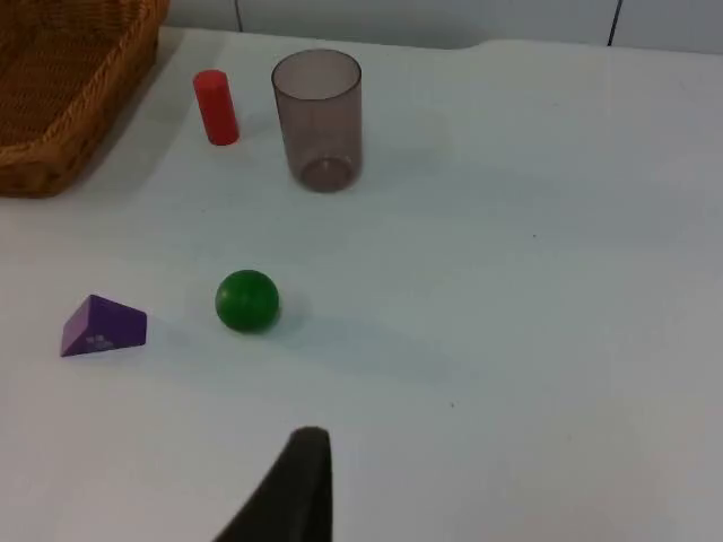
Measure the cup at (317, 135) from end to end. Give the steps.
Physical span ≈ 11.1 cm
Edges: (316, 50), (318, 191)
Apparent span = √((318 - 316)² + (191 - 50)²) = 141 px
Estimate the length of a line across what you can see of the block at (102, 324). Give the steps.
Physical span ≈ 3.8 cm
Edges: (98, 296), (106, 350)
Apparent span = √((106 - 98)² + (350 - 296)²) = 55 px
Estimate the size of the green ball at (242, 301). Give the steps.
Physical span ≈ 4.3 cm
Edges: (215, 301), (278, 301)
Apparent span = 278 - 215 = 63 px
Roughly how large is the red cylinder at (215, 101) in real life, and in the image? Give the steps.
Physical span ≈ 6.6 cm
Edges: (207, 70), (226, 144)
Apparent span = √((226 - 207)² + (144 - 70)²) = 76 px
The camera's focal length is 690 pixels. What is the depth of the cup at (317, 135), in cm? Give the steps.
Distance from the camera = focal length × physical span / apparent span = 690 × 11.1 / 141 = 54.3 cm
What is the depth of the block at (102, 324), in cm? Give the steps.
Distance from the camera = focal length × physical span / apparent span = 690 × 3.8 / 55 = 47.7 cm
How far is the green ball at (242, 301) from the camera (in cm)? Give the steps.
Distance from the camera = focal length × physical span / apparent span = 690 × 4.3 / 63 = 47.1 cm
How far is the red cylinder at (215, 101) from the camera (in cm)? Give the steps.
Distance from the camera = focal length × physical span / apparent span = 690 × 6.6 / 76 = 59.9 cm
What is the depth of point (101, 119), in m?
0.614
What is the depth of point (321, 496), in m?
0.095
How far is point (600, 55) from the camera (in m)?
0.705
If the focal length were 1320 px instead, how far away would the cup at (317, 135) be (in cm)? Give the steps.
Distance from the camera = focal length × physical span / apparent span = 1320 × 11.1 / 141 = 103.9 cm
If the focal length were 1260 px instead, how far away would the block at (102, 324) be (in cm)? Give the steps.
Distance from the camera = focal length × physical span / apparent span = 1260 × 3.8 / 55 = 87.1 cm
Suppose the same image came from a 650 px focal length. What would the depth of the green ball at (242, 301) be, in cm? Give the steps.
Distance from the camera = focal length × physical span / apparent span = 650 × 4.3 / 63 = 44.4 cm
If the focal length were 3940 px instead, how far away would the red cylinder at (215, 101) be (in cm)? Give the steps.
Distance from the camera = focal length × physical span / apparent span = 3940 × 6.6 / 76 = 342.2 cm
